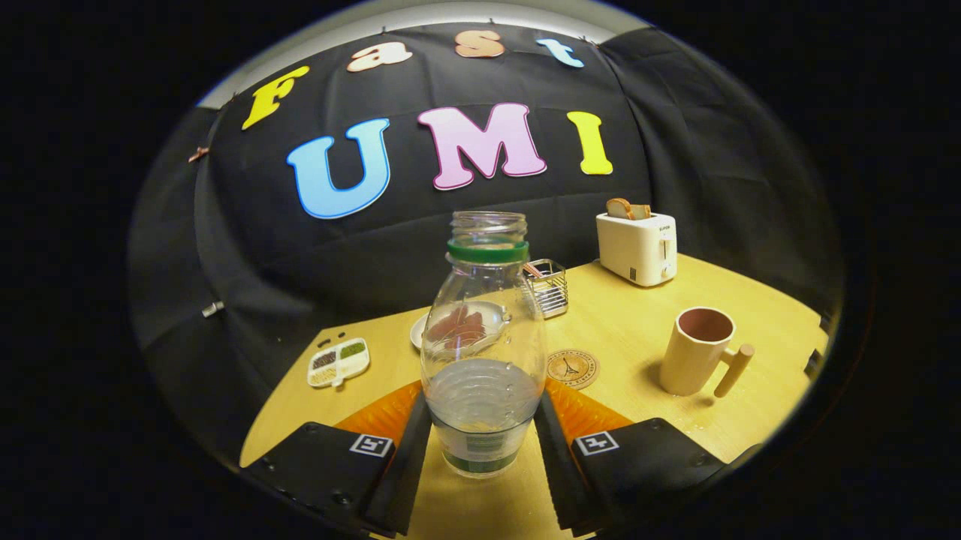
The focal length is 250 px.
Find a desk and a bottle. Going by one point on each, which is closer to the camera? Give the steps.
Desk: at (638, 315), depth ≈ 39.2 cm
Bottle: at (483, 352), depth ≈ 8.9 cm
Comparison: 8.9 < 39.2
Closer to the camera: bottle
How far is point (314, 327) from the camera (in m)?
0.626
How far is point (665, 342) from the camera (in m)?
0.298
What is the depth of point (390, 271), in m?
0.635
